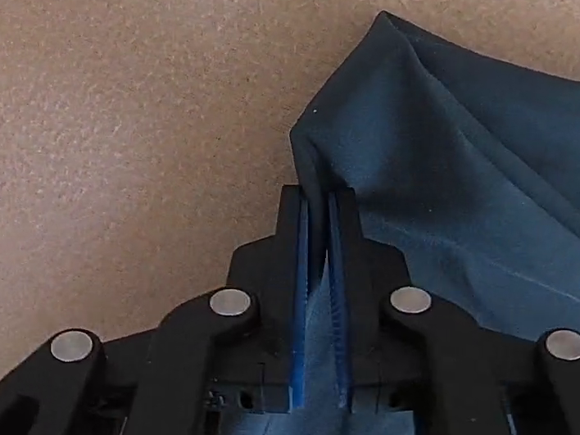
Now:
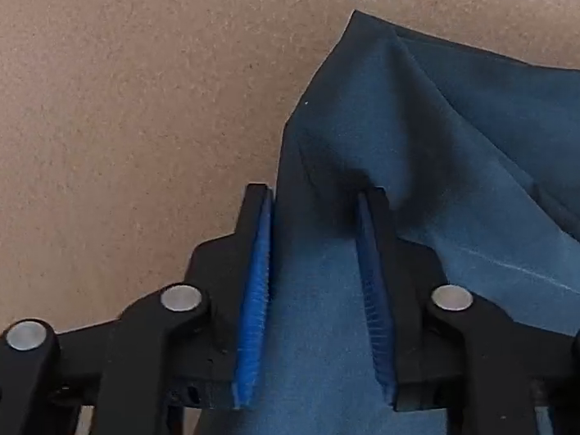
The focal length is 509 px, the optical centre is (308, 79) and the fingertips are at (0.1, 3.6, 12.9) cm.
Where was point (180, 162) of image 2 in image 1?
[164, 189]
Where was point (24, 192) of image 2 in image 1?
out of view
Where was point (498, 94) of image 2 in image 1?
[531, 110]
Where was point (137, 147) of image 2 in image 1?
[112, 171]
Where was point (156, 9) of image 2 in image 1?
[136, 9]
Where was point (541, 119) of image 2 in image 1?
[574, 137]
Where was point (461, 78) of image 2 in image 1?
[494, 91]
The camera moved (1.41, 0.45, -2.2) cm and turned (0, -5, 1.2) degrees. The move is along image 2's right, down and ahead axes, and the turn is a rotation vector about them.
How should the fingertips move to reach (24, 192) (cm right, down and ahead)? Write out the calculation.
Same point in image 1: out of view, so can't triangulate
Depth by eye ≈ 16.9 cm
Right of the camera ≈ -10.8 cm
Down from the camera ≈ 4.3 cm
Offset = (right, down, depth) − fingertips = (-10.8, 4.3, 16.9) − (0.1, 3.6, 12.9) = (-10.9, 0.7, 4.0) cm
Would closing now pinch that exact spot? no
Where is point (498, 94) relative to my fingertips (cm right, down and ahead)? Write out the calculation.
Same point in image 1: (531, 110)
Lens distortion: noticeable, but triangulation still works here
Corrected for the turn = (531, 110) rotated by (0, 5, -1.2) degrees = (587, 106)
Parallax in x = 587 − 498 = 89 px
Pixels from centre = 587 − 308 = 279 px
Depth = (focal length × move right − pixels from centre × move ahead) / parallax = (509 × 1.41 − 279 × (-2.2)) / 89 = (717.69 − (-613.8)) / 89 = 1331.49 / 89 = 15.0 cm
Right of the camera ≈ 5.9 cm
Down from the camera ≈ 0.5 cm
Offset = (right, down, depth) − fingertips = (5.9, 0.5, 15.0) − (0.1, 3.6, 12.9) = (5.8, -3.1, 2.1) cm
Would closing now pinch that exact spot? no
